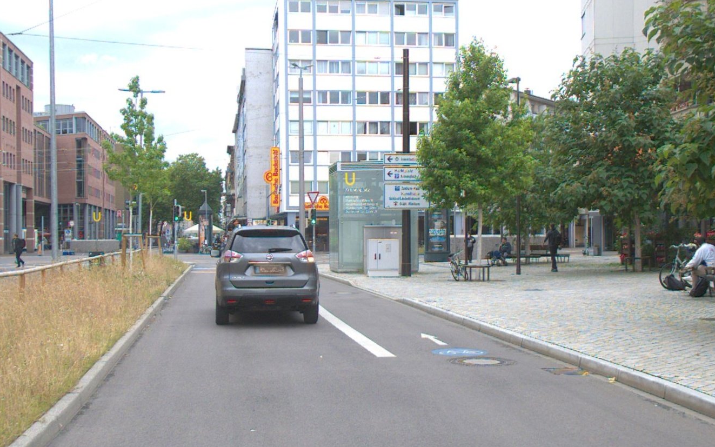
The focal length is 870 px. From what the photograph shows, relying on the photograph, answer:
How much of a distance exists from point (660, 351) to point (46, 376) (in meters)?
7.29

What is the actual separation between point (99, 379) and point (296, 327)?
6.71m

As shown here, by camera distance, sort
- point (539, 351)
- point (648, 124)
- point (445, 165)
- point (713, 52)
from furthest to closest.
1. point (648, 124)
2. point (445, 165)
3. point (713, 52)
4. point (539, 351)

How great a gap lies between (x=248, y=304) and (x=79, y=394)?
6.32 m

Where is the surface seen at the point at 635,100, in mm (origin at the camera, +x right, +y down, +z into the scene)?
(10077, -4257, 31961)

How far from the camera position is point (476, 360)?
36.7ft

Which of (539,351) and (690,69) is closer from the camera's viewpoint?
(539,351)

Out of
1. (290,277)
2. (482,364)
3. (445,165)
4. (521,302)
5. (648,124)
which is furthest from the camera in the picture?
(648,124)

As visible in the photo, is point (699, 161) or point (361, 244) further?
point (361, 244)

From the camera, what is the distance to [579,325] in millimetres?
14168

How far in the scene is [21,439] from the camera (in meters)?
6.09

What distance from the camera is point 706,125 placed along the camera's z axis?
1197 centimetres

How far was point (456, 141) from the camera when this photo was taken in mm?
29099

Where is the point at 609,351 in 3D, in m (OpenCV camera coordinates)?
(3.15, 1.53, 10.94)

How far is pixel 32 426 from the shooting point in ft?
21.3

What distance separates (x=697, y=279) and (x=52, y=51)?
53.9 feet

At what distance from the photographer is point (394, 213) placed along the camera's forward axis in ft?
119

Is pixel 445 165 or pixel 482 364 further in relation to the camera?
pixel 445 165

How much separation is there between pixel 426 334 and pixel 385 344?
1472 mm

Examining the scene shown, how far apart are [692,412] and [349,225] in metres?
28.3

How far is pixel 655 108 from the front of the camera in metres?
31.2

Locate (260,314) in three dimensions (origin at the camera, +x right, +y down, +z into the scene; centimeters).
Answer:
(-162, 145, 1458)

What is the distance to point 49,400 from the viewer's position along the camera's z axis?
24.4ft
